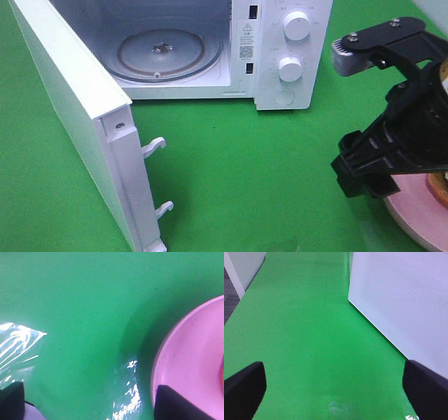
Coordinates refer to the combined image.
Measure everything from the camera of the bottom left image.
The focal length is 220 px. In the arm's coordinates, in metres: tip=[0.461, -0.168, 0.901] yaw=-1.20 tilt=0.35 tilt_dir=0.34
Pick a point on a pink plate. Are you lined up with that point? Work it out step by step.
Pink plate: pixel (186, 372)
Where the gripper would land: (87, 367)
Offset right in the image ≈ 0.109 m
Offset up in the image ≈ -0.003 m
Image right, in the arm's axes = (cos(yaw), sin(yaw)) = (cos(-1.20), sin(-1.20)) = (0.362, -0.932)
Image up, in the arm's axes = (-sin(yaw), cos(yaw)) = (0.932, 0.362)
Move = offset right · image right + offset up · image up = 0.109 · (0.362, -0.932) + (-0.003) · (0.932, 0.362) = (0.037, -0.103) m
Target = tip + move = (0.461, -0.168) + (0.037, -0.103) = (0.498, -0.271) m
Distance to move = √(0.037² + (-0.103)²) = 0.109 m
Lined up (within 0.02 m)? 0.109 ≥ 0.02, so no
